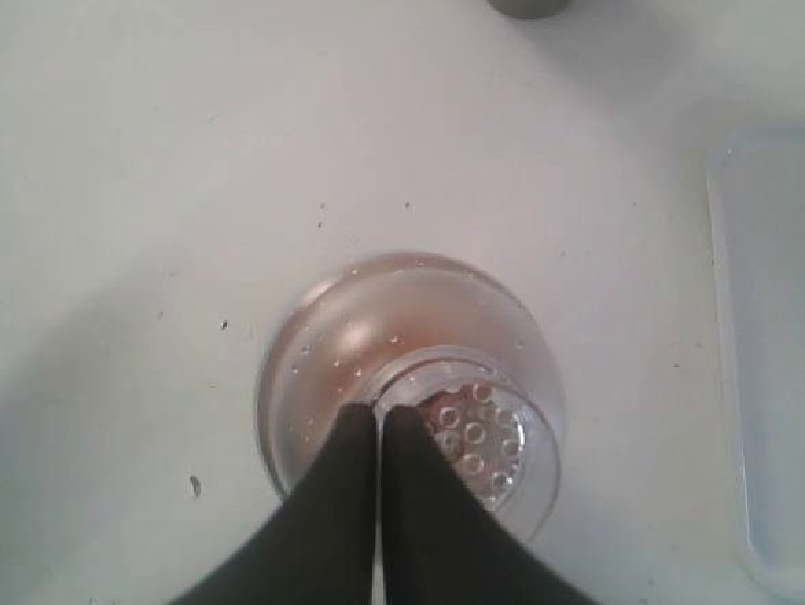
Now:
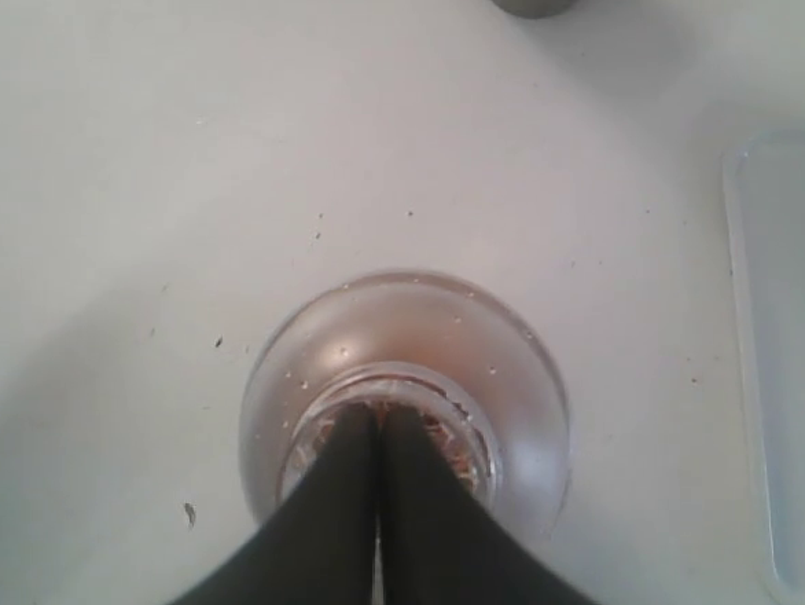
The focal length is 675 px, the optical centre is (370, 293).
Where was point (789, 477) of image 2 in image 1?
[765, 459]
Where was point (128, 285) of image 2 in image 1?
[139, 269]
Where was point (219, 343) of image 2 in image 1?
[224, 325]
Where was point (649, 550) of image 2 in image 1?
[630, 526]
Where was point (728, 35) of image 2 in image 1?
[716, 36]
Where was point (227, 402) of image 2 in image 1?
[232, 381]
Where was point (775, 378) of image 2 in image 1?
[754, 365]
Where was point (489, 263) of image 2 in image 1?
[483, 252]
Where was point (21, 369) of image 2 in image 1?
[37, 347]
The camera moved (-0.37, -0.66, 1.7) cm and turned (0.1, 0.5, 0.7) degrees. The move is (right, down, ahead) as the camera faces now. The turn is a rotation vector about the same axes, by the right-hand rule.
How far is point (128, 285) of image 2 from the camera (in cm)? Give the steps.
In image 1: (139, 269)
Lens distortion: small
Corrected for the turn = (139, 269) rotated by (-0.1, -0.5, -0.7) degrees = (132, 273)
Shift in y = 273 - 285 = -12 px
Pixels from centre = 273 - 293 = -20 px
Depth = (focal length * move down - pixels from centre * move ahead) / shift = (675 * (-0.66) - (-20) * 1.7) / (-12) = (-445.5 - (-34)) / (-12) = -411.5 / (-12) = 34.3 cm
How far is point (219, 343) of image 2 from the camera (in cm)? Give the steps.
In image 1: (224, 325)
Lens distortion: small
Corrected for the turn = (224, 325) rotated by (-0.1, -0.5, -0.7) degrees = (218, 328)
Shift in y = 328 - 343 = -15 px
Pixels from centre = 328 - 293 = 35 px
Depth = (focal length * move down - pixels from centre * move ahead) / shift = (675 * (-0.66) - 35 * 1.7) / (-15) = (-445.5 - 59.5) / (-15) = -505 / (-15) = 33.7 cm
